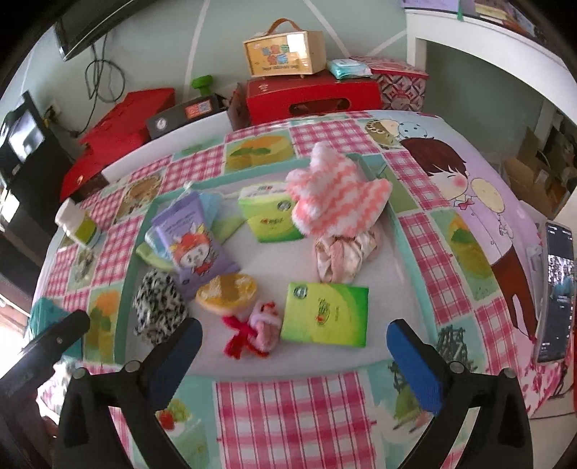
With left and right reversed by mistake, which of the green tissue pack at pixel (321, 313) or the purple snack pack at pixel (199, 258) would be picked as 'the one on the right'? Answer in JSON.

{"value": "the purple snack pack"}

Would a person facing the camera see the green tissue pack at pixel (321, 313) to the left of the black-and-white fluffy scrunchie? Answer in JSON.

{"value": "yes"}

